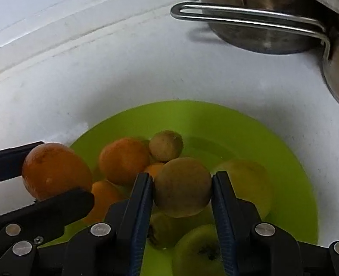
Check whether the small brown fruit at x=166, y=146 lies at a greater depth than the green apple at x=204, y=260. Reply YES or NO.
YES
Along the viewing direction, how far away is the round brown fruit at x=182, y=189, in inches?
It's 4.3 inches away.
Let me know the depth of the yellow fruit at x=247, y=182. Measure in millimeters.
It's roughly 155 millimeters from the lens.
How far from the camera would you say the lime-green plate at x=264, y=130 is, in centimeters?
20.9 centimeters, roughly.
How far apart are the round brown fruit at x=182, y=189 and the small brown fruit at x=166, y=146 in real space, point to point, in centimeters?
Around 10.0 centimeters, point to point.
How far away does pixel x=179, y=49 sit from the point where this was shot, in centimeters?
Roughly 32.4 centimeters from the viewpoint.
